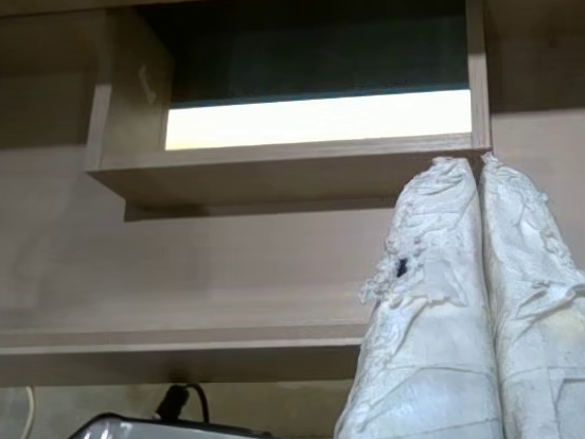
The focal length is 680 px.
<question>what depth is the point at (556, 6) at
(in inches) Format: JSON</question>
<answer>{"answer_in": 28.9}</answer>
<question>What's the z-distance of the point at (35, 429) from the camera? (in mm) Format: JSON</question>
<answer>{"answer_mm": 1042}</answer>
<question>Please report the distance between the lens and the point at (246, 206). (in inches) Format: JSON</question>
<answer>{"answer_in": 32.2}</answer>
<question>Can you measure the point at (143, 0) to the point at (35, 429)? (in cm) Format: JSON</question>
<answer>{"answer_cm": 64.0}</answer>
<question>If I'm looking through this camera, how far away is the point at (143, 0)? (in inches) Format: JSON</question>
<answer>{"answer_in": 28.8}</answer>
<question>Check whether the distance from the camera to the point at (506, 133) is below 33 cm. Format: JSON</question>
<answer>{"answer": false}</answer>
